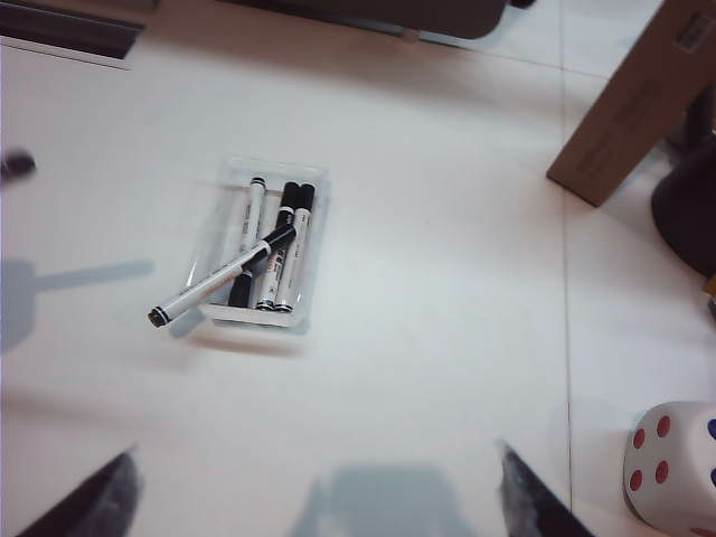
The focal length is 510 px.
Prompt: Which way is the marker at pixel (190,297) from the fingertips, left or right, and how far? Roughly is fine.
Response: left: 133 mm

Prompt: Along the approach axis, how far is the marker at pixel (190,297) ahead of the jaws? Roughly is fine.
Response: around 264 mm

